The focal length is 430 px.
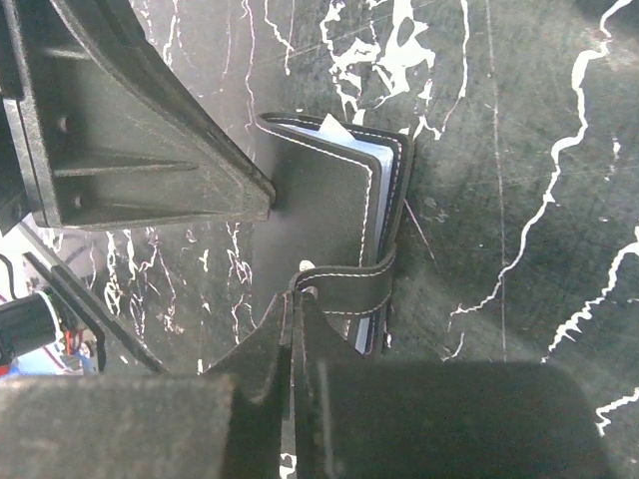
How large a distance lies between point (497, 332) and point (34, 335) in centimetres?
48.5

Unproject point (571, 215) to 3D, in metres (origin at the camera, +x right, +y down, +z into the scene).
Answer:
(0.079, -0.008, 0.138)

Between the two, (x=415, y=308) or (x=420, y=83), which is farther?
(x=415, y=308)

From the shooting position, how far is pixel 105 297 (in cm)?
40.3

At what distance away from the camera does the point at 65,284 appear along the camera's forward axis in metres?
0.47

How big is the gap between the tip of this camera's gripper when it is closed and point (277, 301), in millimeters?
22

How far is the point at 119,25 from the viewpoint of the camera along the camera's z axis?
144mm

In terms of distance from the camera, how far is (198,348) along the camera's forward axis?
0.31 meters

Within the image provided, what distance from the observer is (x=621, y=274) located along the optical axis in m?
0.13

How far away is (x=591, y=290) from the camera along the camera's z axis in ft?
0.46

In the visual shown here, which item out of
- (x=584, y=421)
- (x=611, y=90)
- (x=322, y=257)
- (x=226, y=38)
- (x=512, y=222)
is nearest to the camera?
(x=584, y=421)

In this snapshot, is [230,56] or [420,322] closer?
[420,322]

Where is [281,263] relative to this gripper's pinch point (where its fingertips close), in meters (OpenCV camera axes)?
(-0.009, -0.009, 0.048)

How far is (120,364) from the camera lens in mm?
429

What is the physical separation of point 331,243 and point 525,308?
0.239 ft

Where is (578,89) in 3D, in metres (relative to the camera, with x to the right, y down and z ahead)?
(0.075, -0.044, 0.128)

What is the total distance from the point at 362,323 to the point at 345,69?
103 millimetres

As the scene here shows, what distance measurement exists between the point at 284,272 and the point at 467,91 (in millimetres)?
105

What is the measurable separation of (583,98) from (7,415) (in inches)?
5.88

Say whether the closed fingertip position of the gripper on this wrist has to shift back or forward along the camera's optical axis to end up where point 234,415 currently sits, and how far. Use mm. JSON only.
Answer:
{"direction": "back", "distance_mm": 110}

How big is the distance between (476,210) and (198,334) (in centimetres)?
22.2

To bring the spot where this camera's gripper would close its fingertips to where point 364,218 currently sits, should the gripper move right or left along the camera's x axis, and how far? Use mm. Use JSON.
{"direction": "right", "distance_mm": 24}

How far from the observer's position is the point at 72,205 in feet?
0.52

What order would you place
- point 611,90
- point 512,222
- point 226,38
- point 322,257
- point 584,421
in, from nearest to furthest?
point 584,421, point 611,90, point 512,222, point 322,257, point 226,38

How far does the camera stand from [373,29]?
6.39 inches

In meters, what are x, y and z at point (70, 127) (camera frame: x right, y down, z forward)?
(-0.087, -0.039, 0.146)

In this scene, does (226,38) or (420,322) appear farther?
(226,38)
